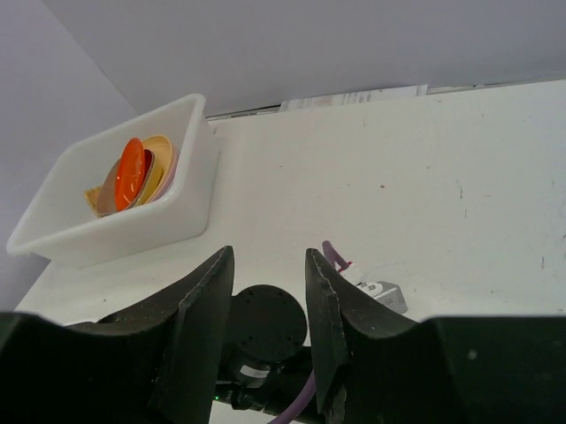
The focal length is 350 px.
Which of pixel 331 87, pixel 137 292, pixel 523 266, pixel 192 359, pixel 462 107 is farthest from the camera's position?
pixel 331 87

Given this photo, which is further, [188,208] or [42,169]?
[42,169]

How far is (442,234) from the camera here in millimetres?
451

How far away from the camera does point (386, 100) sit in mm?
670

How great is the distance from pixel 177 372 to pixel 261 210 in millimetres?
542

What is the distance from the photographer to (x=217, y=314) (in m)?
0.112

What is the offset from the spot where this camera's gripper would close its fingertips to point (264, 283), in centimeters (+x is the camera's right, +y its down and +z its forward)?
(-2.1, 8.1, 36.6)

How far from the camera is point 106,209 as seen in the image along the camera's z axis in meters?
0.698

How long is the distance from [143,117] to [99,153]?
0.153 m

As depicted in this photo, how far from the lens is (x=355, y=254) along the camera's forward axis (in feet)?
1.589

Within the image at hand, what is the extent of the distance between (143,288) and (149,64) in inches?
22.17

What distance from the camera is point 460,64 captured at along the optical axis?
0.610m

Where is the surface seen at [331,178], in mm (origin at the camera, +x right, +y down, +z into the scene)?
(82, -66, 591)

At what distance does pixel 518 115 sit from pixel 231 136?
551 mm

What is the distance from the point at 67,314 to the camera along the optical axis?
2.138 ft

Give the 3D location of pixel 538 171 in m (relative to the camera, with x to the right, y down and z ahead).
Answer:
(0.335, -0.060, 0.450)

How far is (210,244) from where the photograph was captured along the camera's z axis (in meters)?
0.611

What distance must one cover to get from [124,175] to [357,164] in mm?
447

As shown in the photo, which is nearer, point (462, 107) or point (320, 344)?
point (320, 344)

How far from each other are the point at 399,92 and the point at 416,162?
0.677 ft

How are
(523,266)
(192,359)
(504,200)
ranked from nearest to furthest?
(192,359) → (523,266) → (504,200)

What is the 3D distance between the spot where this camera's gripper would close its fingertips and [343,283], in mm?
55

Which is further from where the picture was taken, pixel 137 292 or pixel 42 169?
pixel 42 169

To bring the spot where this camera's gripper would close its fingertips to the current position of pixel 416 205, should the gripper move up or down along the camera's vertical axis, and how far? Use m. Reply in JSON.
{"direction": "up", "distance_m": 0.034}

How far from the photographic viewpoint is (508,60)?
57.6 centimetres

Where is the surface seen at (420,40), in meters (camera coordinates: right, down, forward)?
(0.240, -0.310, 0.598)

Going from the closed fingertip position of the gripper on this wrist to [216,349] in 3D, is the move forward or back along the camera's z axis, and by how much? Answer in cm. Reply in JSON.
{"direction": "back", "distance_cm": 3.8}
